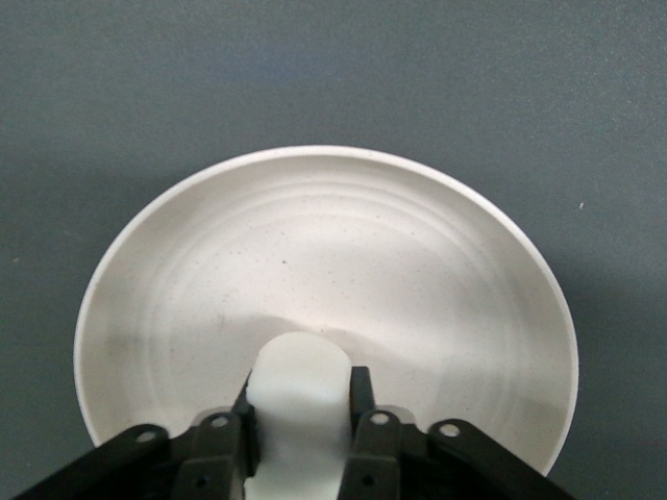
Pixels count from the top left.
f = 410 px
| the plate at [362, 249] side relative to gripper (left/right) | right |
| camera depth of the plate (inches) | 6.5 |
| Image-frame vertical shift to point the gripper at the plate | up |
